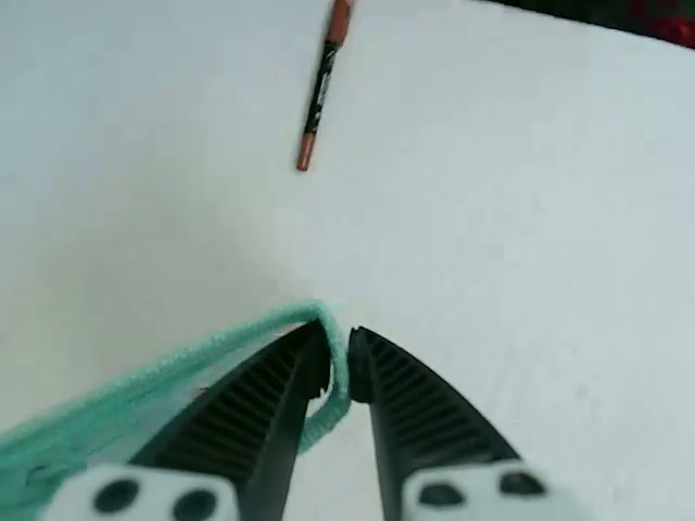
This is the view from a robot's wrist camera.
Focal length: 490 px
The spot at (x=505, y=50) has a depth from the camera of 15.1 inches.
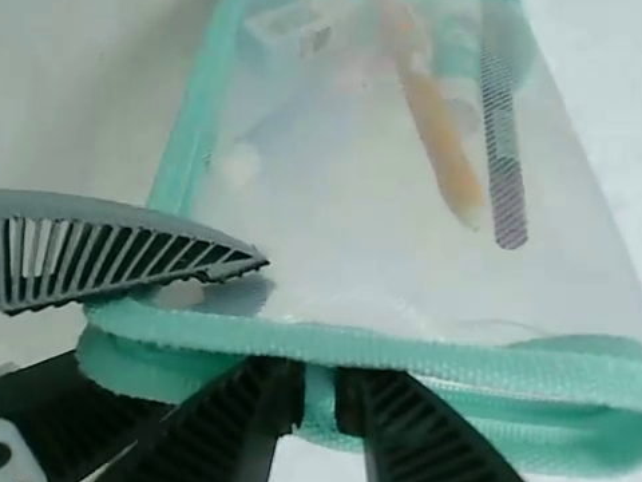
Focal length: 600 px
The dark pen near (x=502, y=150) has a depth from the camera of 8.3 inches.
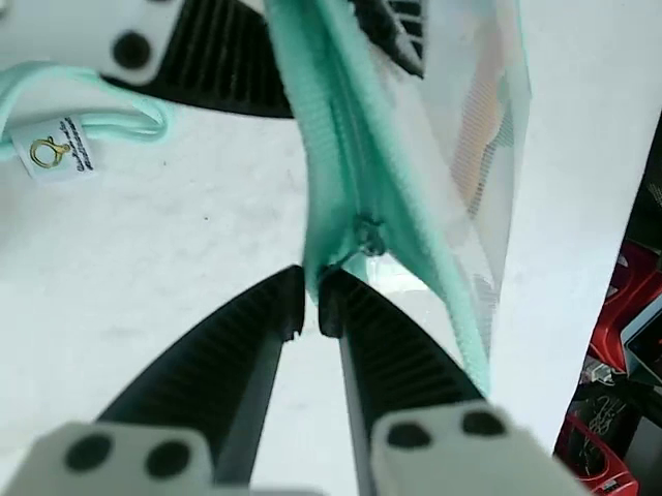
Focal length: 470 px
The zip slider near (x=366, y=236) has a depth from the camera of 5.6 inches.
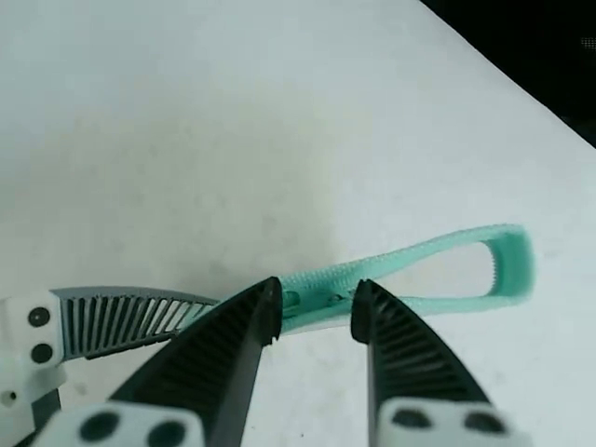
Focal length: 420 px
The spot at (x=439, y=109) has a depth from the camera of 14.2 inches.
